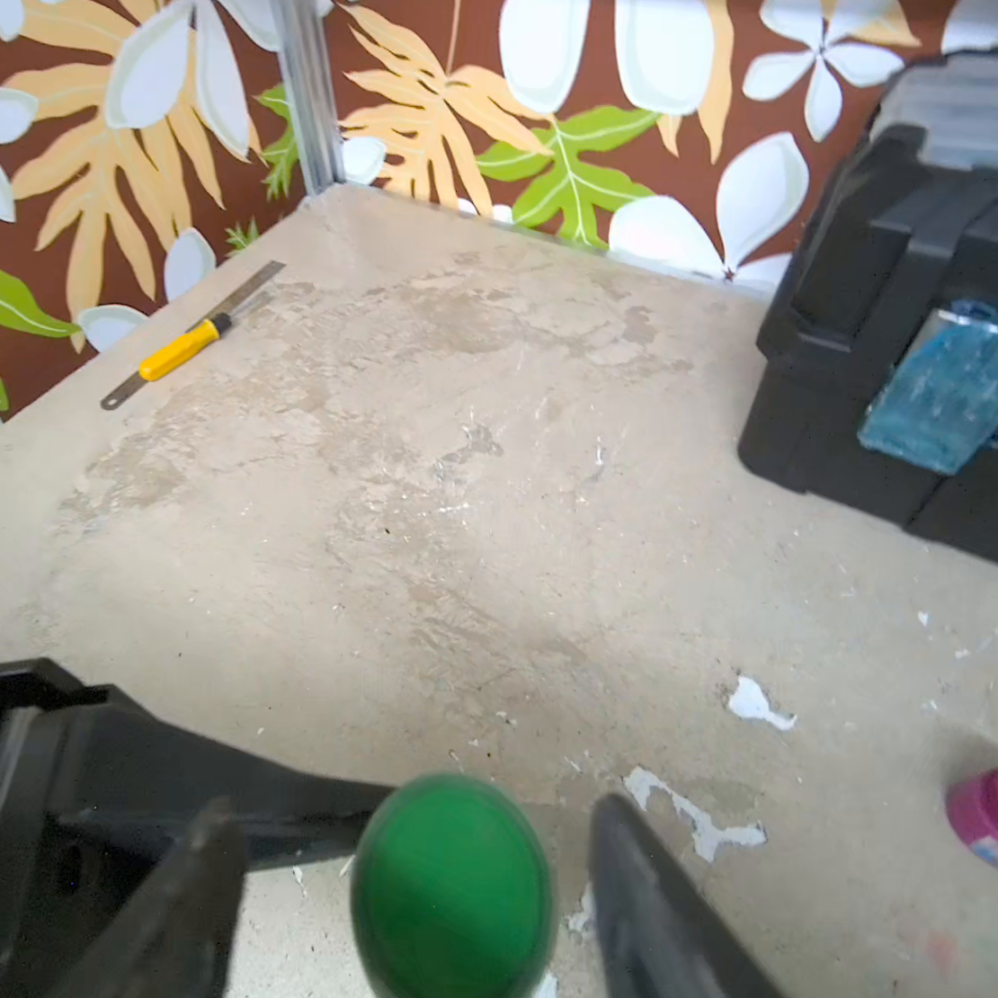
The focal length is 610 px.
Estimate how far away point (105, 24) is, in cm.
50.2
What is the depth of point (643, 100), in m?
0.509
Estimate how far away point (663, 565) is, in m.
0.366
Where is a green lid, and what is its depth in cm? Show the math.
Position in the image: (448, 889)
Opposite edges: (351, 900), (551, 900)
Span in the image = 551 - 351 = 200 px
Physical span ≈ 3.1 cm
Distance from the camera = focal length × physical span / span in the image = 610 × 3.1 / 200 = 9.5 cm
